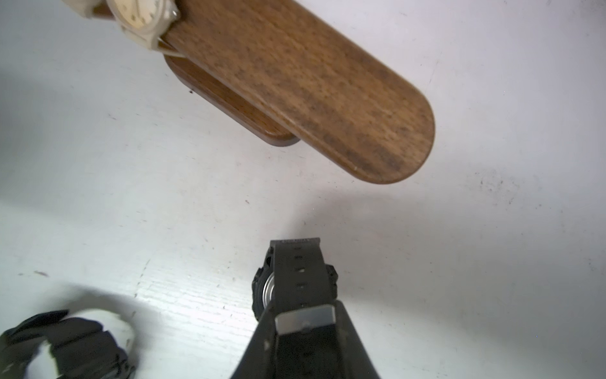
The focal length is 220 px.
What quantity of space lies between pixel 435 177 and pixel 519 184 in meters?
0.085

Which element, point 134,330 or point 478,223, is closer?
point 134,330

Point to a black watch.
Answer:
[294,282]

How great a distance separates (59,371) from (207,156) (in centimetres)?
14.3

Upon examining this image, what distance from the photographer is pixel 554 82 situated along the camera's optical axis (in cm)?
22.3

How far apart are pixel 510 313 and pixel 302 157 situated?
0.221 meters

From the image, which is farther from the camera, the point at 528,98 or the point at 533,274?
the point at 528,98

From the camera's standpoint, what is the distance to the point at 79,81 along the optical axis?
0.577ft

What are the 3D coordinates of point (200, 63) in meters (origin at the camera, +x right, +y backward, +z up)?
(-0.052, -0.111, 0.060)

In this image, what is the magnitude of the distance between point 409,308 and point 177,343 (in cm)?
18.5

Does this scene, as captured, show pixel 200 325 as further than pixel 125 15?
Yes

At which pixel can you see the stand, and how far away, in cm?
(310, 97), 11.1 cm

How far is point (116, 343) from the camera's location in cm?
14.4

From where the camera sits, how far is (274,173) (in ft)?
0.598

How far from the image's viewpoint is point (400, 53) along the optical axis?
0.209 m

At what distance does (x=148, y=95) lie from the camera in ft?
0.590

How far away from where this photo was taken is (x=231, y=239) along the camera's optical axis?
17.3 cm

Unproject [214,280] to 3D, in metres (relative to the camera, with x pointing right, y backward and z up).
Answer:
(-0.069, -0.168, -0.066)

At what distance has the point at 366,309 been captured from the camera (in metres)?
0.177
